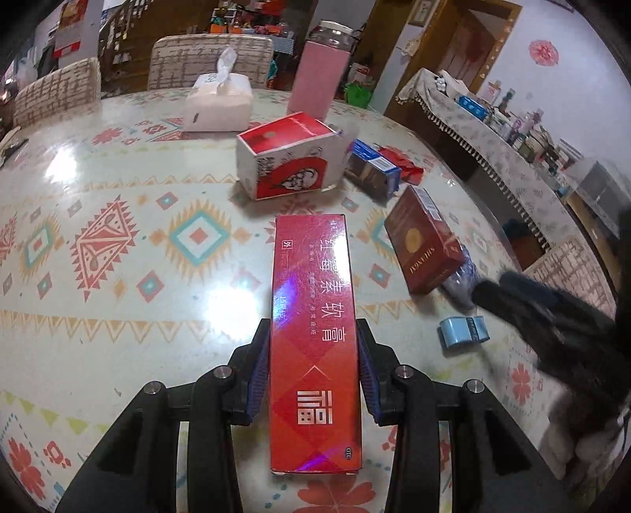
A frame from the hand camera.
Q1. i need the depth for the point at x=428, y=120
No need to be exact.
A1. approximately 121 centimetres

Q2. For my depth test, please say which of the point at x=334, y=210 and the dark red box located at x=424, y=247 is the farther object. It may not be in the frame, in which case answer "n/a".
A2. the point at x=334, y=210

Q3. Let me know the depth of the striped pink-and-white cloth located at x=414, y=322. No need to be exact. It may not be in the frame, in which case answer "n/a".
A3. n/a

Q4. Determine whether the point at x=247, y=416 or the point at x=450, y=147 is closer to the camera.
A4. the point at x=247, y=416

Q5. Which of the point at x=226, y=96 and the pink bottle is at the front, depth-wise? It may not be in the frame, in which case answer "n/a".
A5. the point at x=226, y=96

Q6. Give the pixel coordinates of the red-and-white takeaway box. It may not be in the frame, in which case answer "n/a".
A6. x=290, y=160

